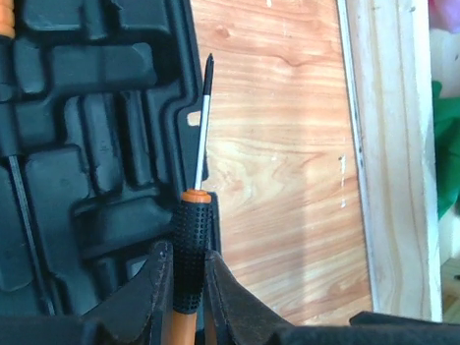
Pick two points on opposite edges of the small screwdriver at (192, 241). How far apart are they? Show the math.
Real size ≈ 1.3 cm
Edges: (173, 240), (207, 243)
Size in the image = sqrt((207 - 173)^2 + (243 - 240)^2) = 34 px
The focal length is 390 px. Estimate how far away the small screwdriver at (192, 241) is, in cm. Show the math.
Distance = focal length * real size / size in the image = 390 * 1.3 / 34 = 14.9 cm
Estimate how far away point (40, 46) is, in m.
0.149
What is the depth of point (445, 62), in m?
0.355
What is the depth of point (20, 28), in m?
0.140
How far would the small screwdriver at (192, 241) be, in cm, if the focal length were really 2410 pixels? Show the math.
Distance = focal length * real size / size in the image = 2410 * 1.3 / 34 = 92.1 cm
